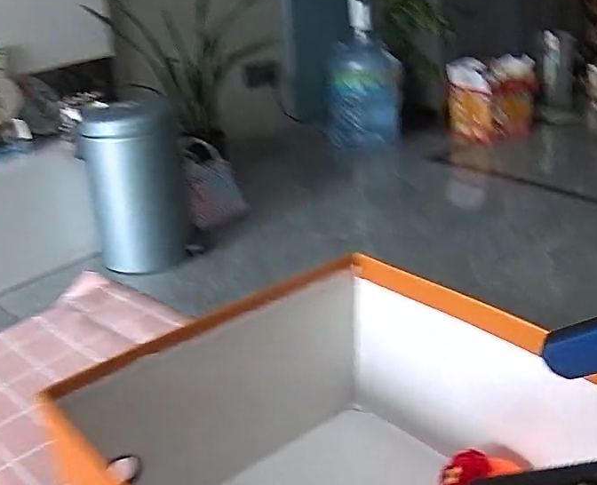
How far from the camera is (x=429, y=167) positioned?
225.6cm

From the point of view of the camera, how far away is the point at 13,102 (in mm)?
1561

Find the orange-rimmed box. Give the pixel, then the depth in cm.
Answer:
[448, 303], 34.8 cm

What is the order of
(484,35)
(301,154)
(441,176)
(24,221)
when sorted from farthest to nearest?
(484,35) > (301,154) > (441,176) > (24,221)

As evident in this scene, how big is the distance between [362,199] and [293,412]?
161.9 cm

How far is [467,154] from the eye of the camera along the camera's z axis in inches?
95.02

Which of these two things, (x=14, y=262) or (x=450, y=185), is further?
(x=450, y=185)

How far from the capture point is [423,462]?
36.3cm

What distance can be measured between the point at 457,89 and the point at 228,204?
1255 mm

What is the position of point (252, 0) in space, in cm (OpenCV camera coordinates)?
(-13.6, -82.9, 215.8)

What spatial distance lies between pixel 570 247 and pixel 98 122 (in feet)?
3.972

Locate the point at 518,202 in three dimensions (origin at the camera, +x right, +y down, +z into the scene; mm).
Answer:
(671, -138, 1958)

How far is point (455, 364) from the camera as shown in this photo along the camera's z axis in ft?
1.176

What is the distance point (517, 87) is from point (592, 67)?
1.314 metres

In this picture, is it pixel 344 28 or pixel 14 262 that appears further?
pixel 344 28

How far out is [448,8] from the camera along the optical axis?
2.489 meters

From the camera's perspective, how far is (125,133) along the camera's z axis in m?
1.435

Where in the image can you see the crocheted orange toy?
(463,475)

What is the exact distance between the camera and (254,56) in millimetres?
2276
